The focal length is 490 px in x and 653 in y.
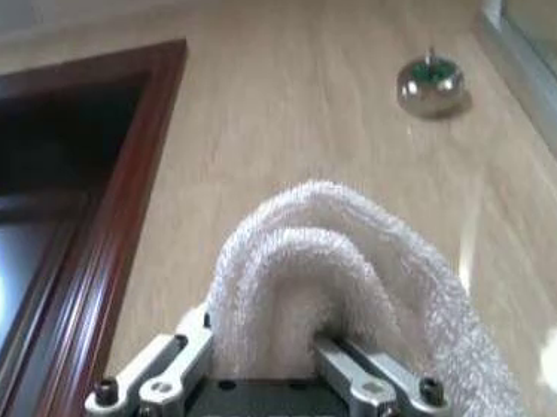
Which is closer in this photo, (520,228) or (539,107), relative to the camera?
(520,228)

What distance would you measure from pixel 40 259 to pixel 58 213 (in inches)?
4.24

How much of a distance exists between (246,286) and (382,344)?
0.048m

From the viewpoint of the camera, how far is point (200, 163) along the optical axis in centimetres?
71.6

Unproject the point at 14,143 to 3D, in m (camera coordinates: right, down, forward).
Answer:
(-0.561, -0.102, 0.962)

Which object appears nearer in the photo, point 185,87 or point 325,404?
point 325,404

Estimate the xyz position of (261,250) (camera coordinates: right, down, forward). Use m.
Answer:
(-0.007, 0.011, 0.176)

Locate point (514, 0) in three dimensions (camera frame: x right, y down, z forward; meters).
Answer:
(0.358, -0.240, 0.764)

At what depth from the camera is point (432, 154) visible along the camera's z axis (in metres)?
0.654

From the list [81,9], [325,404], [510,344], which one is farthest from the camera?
[81,9]

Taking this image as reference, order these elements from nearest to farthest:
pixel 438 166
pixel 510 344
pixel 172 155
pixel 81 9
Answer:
pixel 510 344 → pixel 438 166 → pixel 172 155 → pixel 81 9

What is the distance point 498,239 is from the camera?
1.784 feet

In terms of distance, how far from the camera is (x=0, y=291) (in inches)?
29.72

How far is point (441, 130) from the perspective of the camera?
2.246ft

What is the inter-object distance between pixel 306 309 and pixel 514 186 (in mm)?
497

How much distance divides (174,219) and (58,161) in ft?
1.558

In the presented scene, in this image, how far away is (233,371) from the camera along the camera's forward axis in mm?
167

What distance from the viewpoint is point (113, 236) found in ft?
1.963

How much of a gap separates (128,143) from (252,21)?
1.347 feet

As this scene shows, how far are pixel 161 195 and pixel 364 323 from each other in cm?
54.5

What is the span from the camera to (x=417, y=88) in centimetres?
72.2

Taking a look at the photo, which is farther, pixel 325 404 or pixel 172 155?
pixel 172 155

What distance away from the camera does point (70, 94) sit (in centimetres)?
92.7
